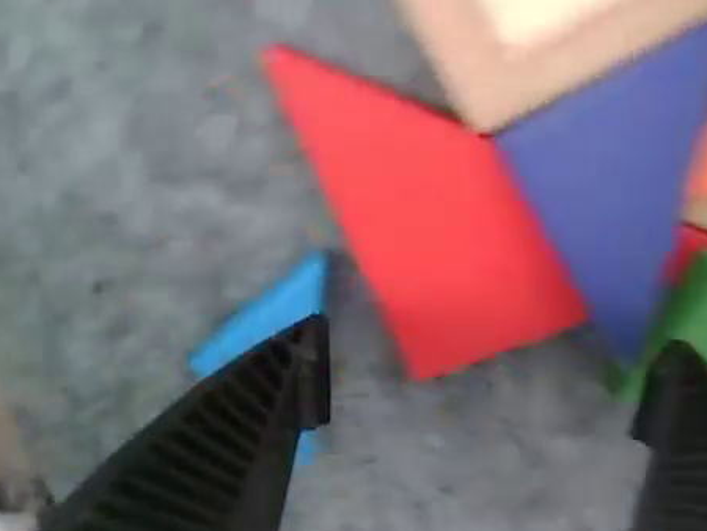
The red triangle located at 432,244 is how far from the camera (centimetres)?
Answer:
13.8 centimetres
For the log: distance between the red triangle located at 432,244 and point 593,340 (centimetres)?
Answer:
4.5 centimetres
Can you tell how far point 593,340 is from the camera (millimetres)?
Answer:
155 millimetres
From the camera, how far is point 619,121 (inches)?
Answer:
4.9 inches
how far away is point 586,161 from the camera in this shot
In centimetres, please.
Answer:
12.7 centimetres
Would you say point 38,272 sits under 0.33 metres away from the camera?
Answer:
yes
